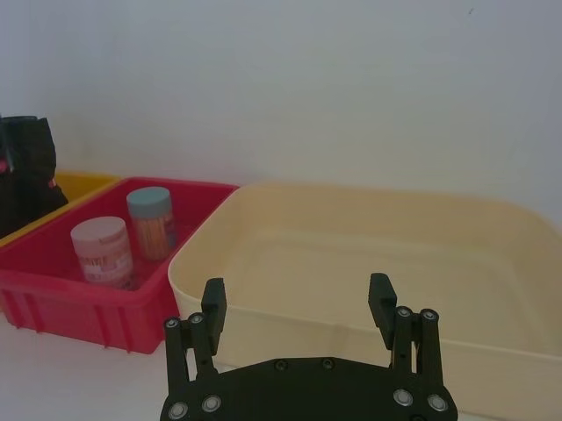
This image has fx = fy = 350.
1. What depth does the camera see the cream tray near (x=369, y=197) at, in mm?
406 millimetres
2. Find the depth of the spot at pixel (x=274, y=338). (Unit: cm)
21.8 centimetres
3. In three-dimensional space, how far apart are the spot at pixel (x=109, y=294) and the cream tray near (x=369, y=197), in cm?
28.7 centimetres
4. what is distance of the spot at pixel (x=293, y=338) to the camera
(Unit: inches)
8.4 inches
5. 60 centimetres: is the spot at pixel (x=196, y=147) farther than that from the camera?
no
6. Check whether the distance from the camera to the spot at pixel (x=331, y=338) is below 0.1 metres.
no
